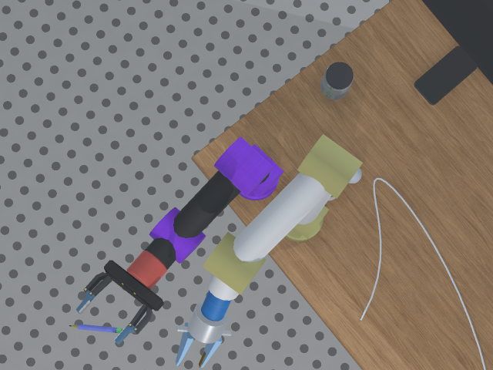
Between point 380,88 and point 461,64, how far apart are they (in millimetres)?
200

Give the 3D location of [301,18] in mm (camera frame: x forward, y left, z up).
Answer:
(4406, -162, 489)

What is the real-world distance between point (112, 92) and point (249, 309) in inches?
29.28

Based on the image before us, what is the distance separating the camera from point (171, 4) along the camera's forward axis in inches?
173.02

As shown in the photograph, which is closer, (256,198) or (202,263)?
(256,198)

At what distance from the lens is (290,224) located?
8.977 feet

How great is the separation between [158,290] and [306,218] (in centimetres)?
116.5

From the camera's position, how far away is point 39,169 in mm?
4300

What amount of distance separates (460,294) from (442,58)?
1.807 feet

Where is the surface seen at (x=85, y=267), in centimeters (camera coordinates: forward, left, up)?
(426.2, 45.8, -23.4)

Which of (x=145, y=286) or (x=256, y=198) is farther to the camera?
(x=256, y=198)

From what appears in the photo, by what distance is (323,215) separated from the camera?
328.4 cm

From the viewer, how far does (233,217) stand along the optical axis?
430.4cm

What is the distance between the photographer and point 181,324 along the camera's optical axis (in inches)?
167.30

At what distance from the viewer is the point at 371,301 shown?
339.8 centimetres

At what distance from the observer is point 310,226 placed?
3.282 m

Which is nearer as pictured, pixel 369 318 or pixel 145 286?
pixel 145 286

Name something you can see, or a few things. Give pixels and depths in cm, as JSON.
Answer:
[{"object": "pen", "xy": [97, 328], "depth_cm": 307.1}, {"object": "jar", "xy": [337, 81], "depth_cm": 335.4}]
